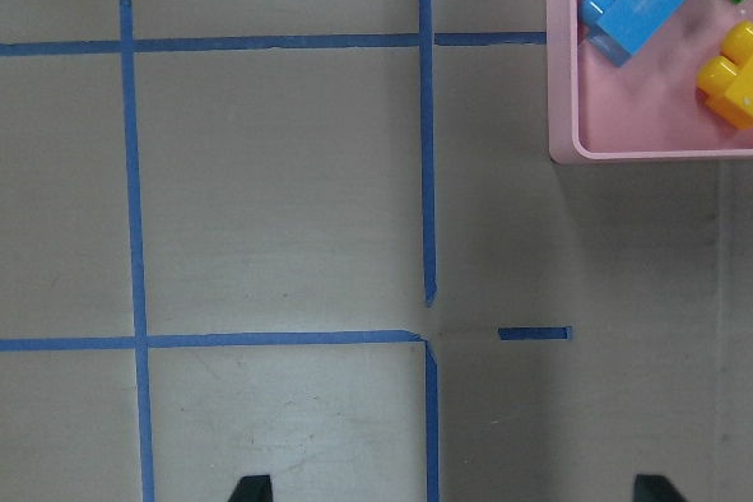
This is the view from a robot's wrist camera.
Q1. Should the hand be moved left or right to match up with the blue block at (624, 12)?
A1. right

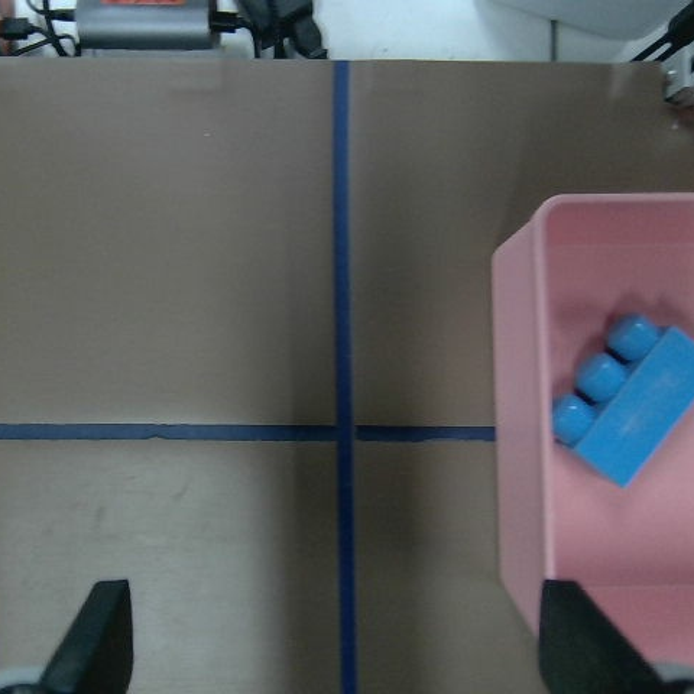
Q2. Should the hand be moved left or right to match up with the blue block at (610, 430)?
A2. right

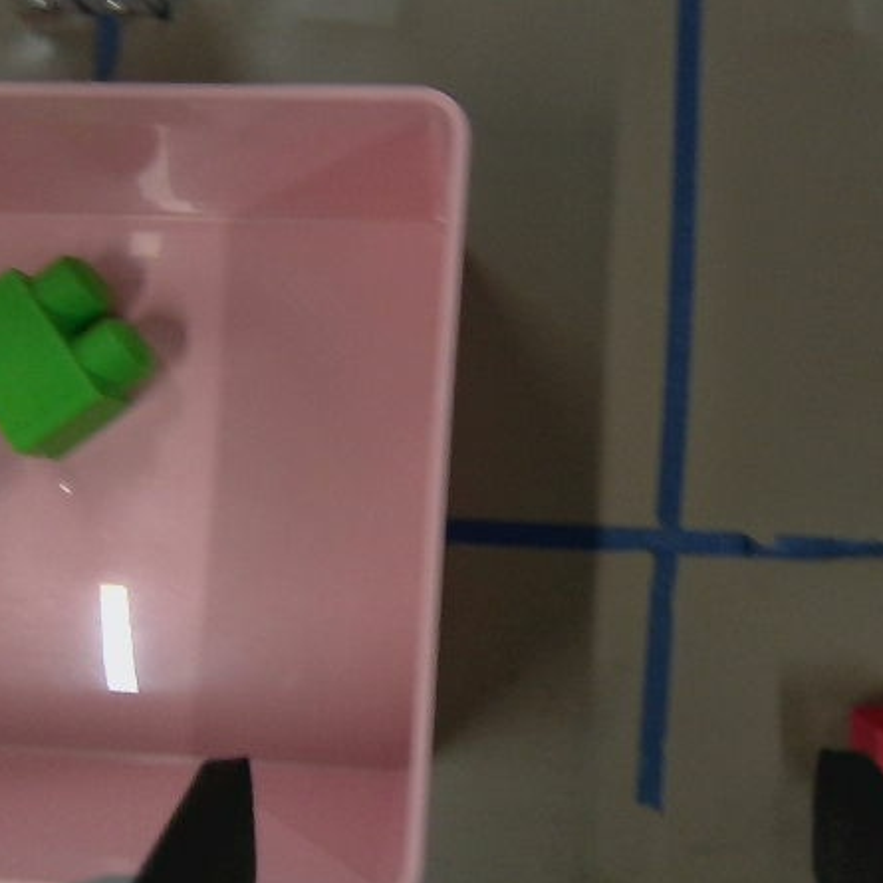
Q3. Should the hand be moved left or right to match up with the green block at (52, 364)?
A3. left

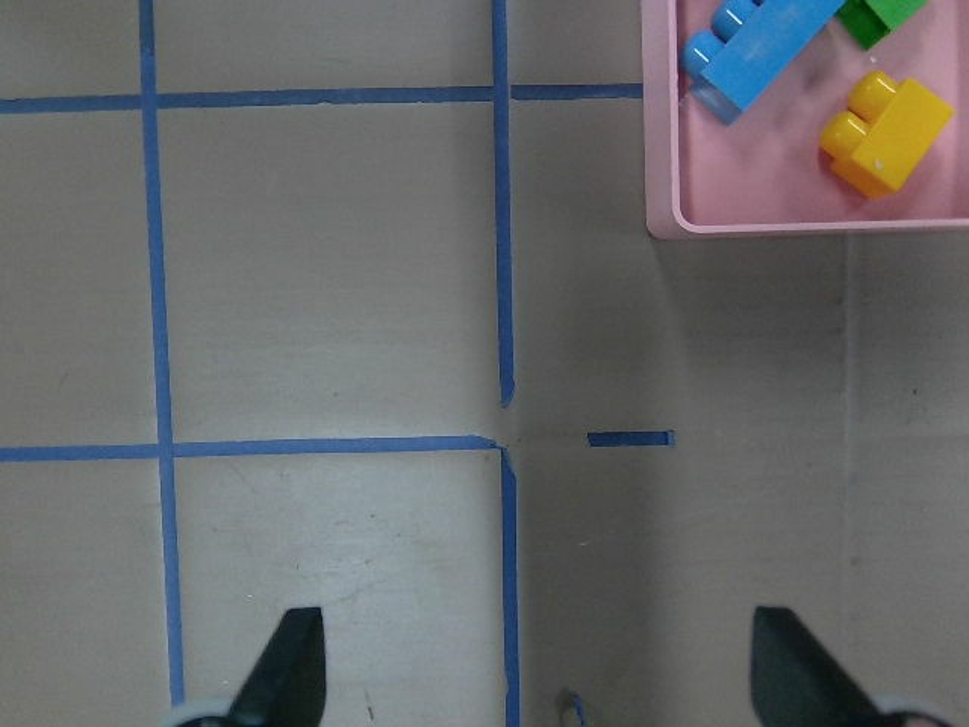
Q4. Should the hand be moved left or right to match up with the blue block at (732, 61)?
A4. right

